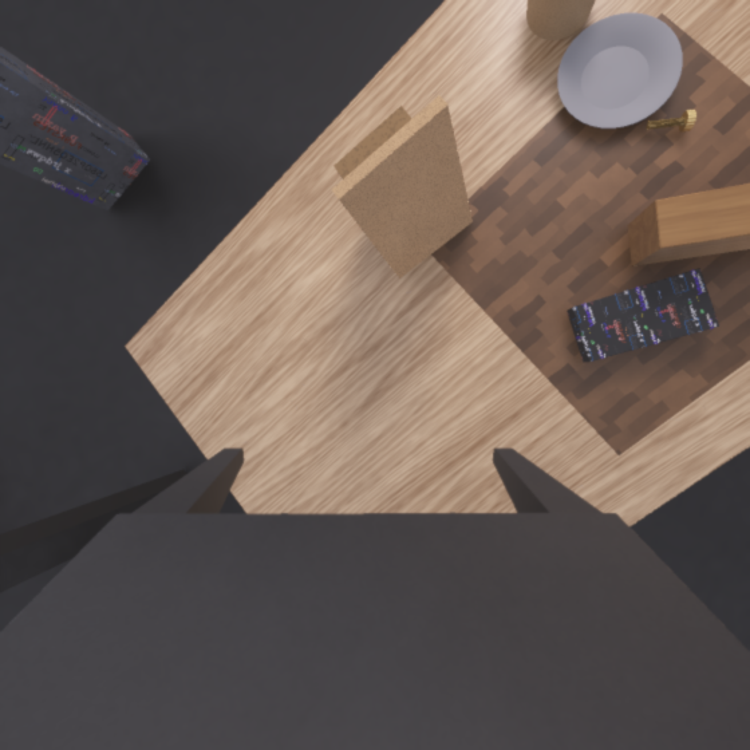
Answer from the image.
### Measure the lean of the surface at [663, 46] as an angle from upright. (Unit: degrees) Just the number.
69

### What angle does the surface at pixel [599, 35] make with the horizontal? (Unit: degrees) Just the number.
21

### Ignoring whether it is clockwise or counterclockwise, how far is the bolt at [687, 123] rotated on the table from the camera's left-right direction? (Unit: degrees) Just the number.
1

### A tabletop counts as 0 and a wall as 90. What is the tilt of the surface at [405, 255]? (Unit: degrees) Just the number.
79

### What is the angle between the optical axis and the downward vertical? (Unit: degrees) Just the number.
14

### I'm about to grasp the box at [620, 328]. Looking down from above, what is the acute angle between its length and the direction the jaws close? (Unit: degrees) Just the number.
17

